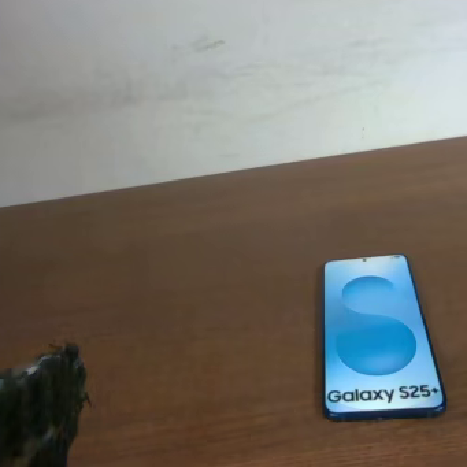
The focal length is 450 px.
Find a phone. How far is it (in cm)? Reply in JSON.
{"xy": [384, 385], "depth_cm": 28.6}
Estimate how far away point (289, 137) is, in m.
0.603
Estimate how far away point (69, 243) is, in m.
0.507
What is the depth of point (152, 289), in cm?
41.0
